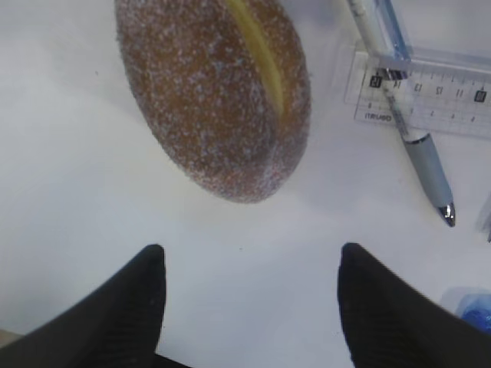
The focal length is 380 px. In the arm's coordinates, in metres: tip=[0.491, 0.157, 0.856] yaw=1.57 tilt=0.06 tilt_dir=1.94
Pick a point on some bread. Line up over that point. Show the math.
Bread: at (217, 73)
Where the gripper would land: (246, 211)
Offset right in the picture ≈ -0.011 m
Offset up in the picture ≈ 0.059 m
Picture right, in the arm's axes = (cos(yaw), sin(yaw)) = (cos(1.57), sin(1.57)) = (0.001, 1.000)
Picture up, in the arm's axes = (-sin(yaw), cos(yaw)) = (-1.000, 0.001)
Move = offset right * picture right + offset up * picture up = -0.011 * (0.001, 1.000) + 0.059 * (-1.000, 0.001) = (-0.059, -0.011) m
Goal = tip + move = (0.491, 0.157) + (-0.059, -0.011) = (0.432, 0.146) m
Length of the move = sqrt((-0.059)^2 + (-0.011)^2) = 0.060 m
Lined up already (within 0.02 m)? 0.060 >= 0.02, so no
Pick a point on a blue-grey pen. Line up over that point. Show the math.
Blue-grey pen: at (374, 15)
Where the gripper would land: (246, 211)
Offset right in the picture ≈ 0.058 m
Offset up in the picture ≈ 0.079 m
Picture right, in the arm's axes = (cos(yaw), sin(yaw)) = (cos(1.57), sin(1.57)) = (0.001, 1.000)
Picture up, in the arm's axes = (-sin(yaw), cos(yaw)) = (-1.000, 0.001)
Move = offset right * picture right + offset up * picture up = 0.058 * (0.001, 1.000) + 0.079 * (-1.000, 0.001) = (-0.079, 0.058) m
Goal = tip + move = (0.491, 0.157) + (-0.079, 0.058) = (0.412, 0.215) m
Length of the move = sqrt((-0.079)^2 + 0.058^2) = 0.098 m
Lined up already (within 0.02 m)? 0.098 >= 0.02, so no
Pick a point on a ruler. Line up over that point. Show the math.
Ruler: at (442, 97)
Where the gripper would land: (246, 211)
Offset right in the picture ≈ 0.093 m
Offset up in the picture ≈ 0.044 m
Picture right, in the arm's axes = (cos(yaw), sin(yaw)) = (cos(1.57), sin(1.57)) = (0.001, 1.000)
Picture up, in the arm's axes = (-sin(yaw), cos(yaw)) = (-1.000, 0.001)
Move = offset right * picture right + offset up * picture up = 0.093 * (0.001, 1.000) + 0.044 * (-1.000, 0.001) = (-0.044, 0.093) m
Goal = tip + move = (0.491, 0.157) + (-0.044, 0.093) = (0.447, 0.250) m
Length of the move = sqrt((-0.044)^2 + 0.093^2) = 0.103 m
Lined up already (within 0.02 m)? 0.103 >= 0.02, so no
